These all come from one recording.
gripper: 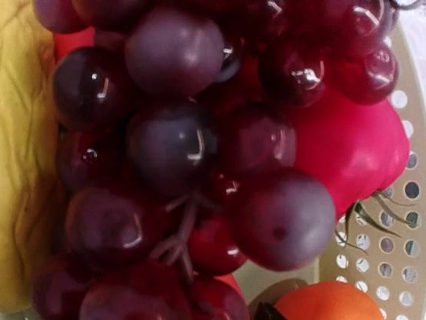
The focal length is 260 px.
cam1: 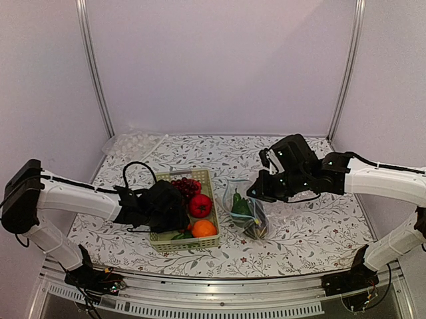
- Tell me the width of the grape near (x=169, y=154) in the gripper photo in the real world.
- 18 mm
